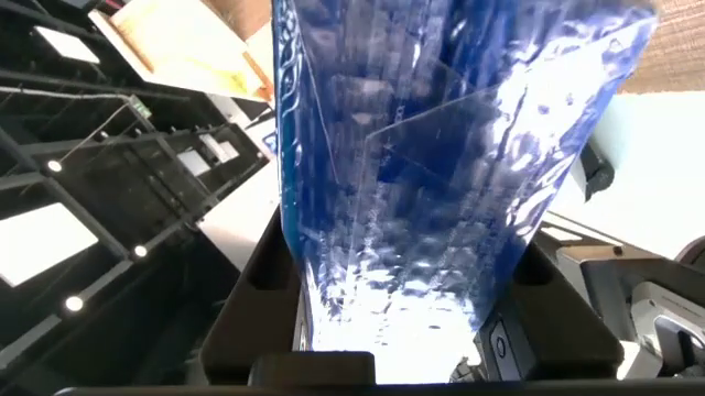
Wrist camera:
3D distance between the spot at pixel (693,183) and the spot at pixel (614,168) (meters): 0.37
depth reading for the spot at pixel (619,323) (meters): 0.48
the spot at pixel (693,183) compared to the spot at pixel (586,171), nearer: spot at pixel (693,183)
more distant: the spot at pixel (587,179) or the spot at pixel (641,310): spot at pixel (587,179)
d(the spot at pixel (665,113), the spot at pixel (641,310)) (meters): 1.22
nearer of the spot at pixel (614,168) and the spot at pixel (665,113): spot at pixel (665,113)
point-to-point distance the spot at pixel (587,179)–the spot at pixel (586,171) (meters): 0.04
